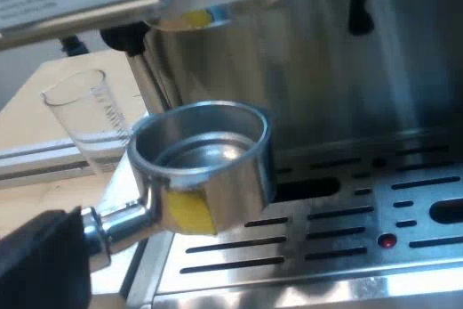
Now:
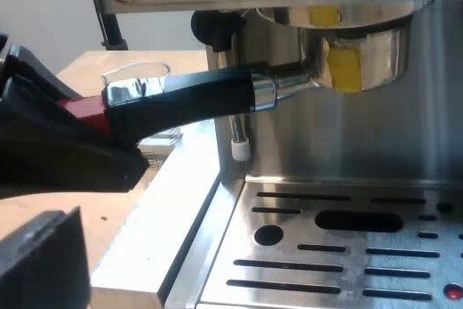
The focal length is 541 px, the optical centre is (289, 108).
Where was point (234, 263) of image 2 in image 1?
[186, 252]
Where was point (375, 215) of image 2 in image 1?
[315, 181]
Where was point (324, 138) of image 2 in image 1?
hidden
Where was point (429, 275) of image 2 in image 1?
[364, 229]
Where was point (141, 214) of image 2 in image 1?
hidden
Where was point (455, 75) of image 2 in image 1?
[362, 37]
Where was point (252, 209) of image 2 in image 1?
hidden
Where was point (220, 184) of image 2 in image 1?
hidden
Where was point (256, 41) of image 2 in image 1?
[169, 39]
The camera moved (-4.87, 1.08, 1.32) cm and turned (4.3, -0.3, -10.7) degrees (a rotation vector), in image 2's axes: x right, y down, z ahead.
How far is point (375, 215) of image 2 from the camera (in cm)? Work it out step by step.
Match in image 1: (315, 181)
Lens distortion: small
With the camera's turn undone = (315, 181) rotated by (-4.3, 0.3, 10.7) degrees = (300, 227)
Parallax in x = 300 - 375 = -75 px
Pixels from centre = 300 - 289 = 11 px
Depth = (focal length * move right - pixels from centre * move ahead) / parallax = (541 * (-4.87) - 11 * 1.32) / (-75) = (-2634.67 - 14.52) / (-75) = -2649.19 / (-75) = 35.3 cm
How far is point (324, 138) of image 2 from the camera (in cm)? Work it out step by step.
Match in image 1: hidden, so can't triangulate
Depth: about 37.6 cm
